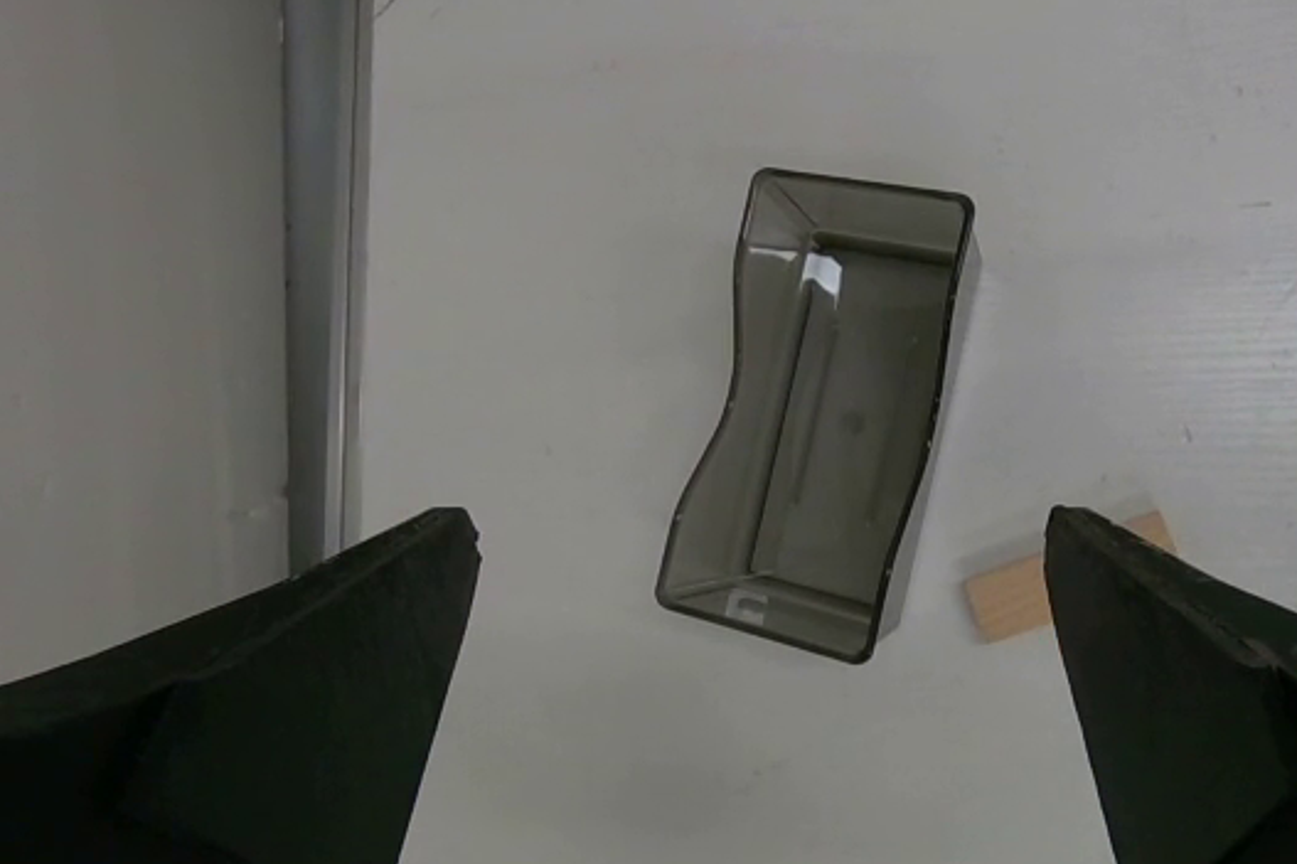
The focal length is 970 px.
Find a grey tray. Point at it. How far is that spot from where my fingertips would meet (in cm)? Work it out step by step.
Where the fingertips would meet: pixel (751, 527), depth ≈ 14.9 cm
Grey tray: pixel (855, 193), depth ≈ 33.7 cm
Ahead = object depth − fingertip depth = 33.7 − 14.9 = 18.8 cm
Right of the fingertips ≈ 2.9 cm
Down from the fingertips ≈ -9.6 cm
Total distance = √(ahead² + right² + down²) = √(18.8² + 2.9² + (-9.6)²) = 21.3 cm
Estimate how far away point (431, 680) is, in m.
0.135
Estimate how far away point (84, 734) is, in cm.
7.0
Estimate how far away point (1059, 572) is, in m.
0.142
